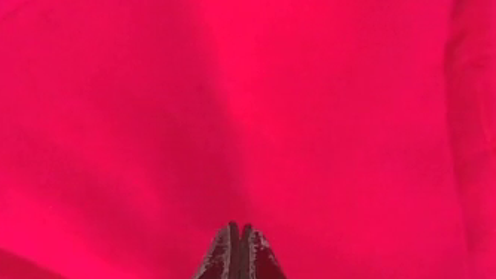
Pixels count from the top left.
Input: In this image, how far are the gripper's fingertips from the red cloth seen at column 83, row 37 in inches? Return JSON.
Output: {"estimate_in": 3.1}
